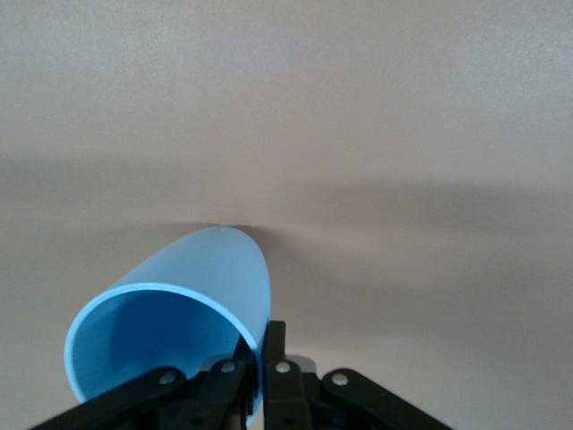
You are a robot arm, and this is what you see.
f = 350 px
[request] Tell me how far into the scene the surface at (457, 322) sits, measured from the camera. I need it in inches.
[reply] 9.9
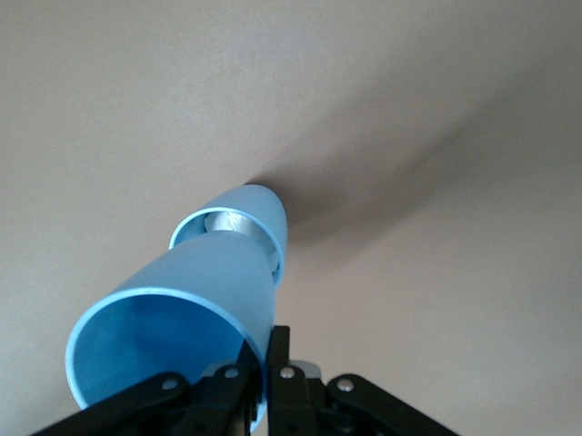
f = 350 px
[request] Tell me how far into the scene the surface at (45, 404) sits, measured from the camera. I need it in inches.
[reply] 18.4
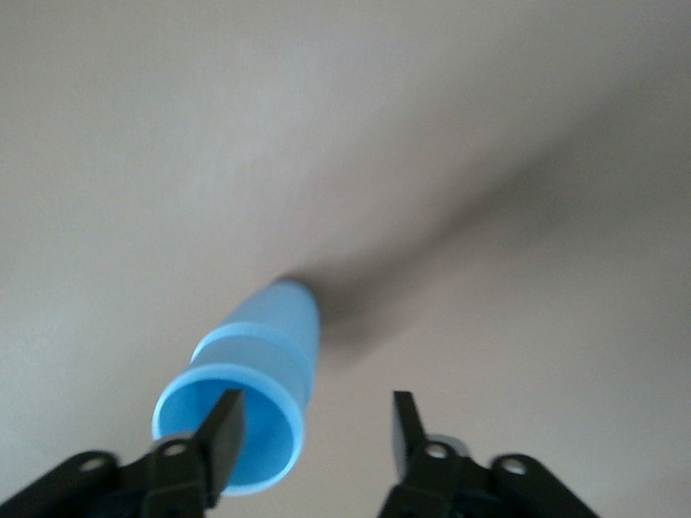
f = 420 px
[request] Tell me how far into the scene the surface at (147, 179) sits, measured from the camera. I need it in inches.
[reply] 13.2
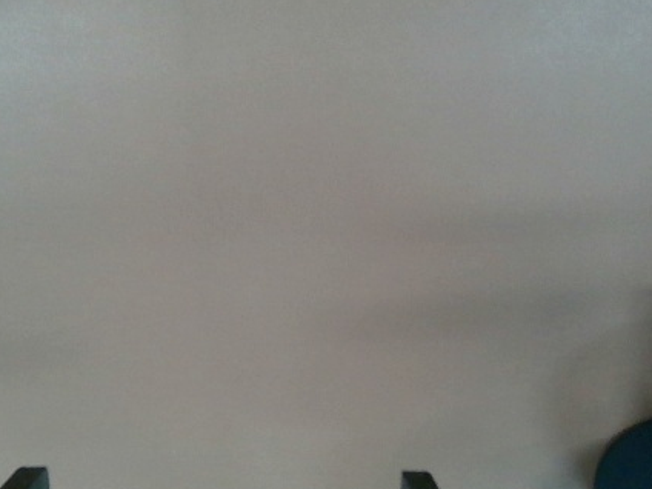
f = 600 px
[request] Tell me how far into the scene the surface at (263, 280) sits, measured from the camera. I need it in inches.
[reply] 22.9
